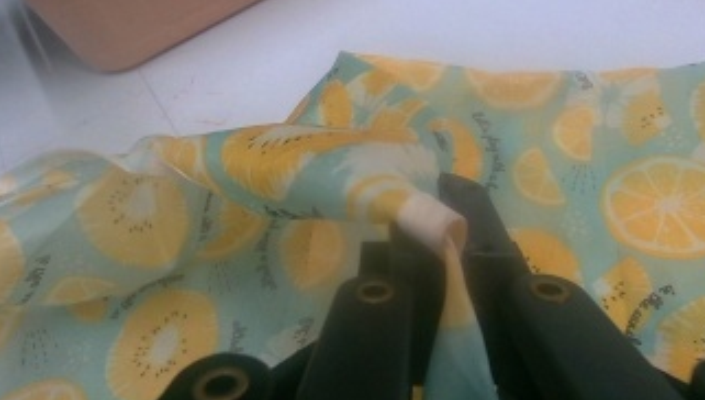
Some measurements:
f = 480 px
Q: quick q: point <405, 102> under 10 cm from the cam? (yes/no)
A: no
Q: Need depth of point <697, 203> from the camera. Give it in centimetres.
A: roughly 17.6 cm
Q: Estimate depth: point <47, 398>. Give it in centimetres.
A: roughly 18.0 cm
